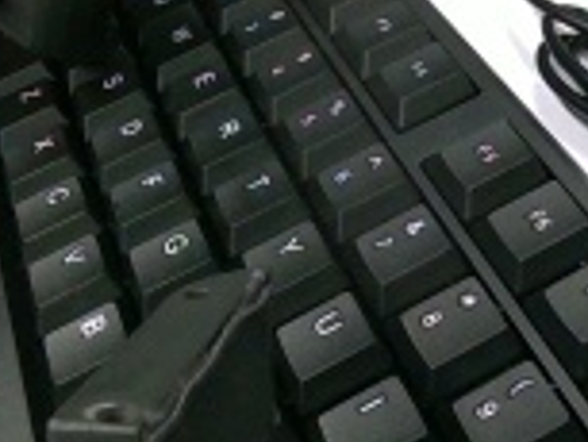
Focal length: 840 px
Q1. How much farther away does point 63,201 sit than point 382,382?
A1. Close to 5.2 centimeters.

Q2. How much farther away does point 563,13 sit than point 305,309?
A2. Close to 4.1 centimeters.

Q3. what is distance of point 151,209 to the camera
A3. Roughly 17.2 centimeters.

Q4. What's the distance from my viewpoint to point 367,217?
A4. Estimated at 15.2 centimeters.

